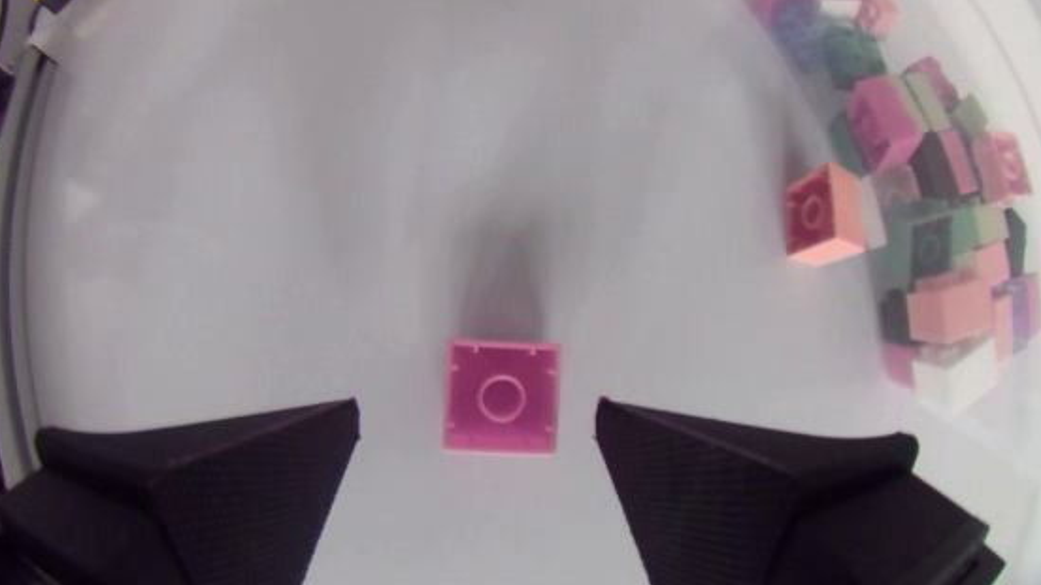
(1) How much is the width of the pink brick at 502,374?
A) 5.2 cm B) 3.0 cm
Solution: B
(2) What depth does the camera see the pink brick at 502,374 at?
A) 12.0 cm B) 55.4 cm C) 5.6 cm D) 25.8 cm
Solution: A
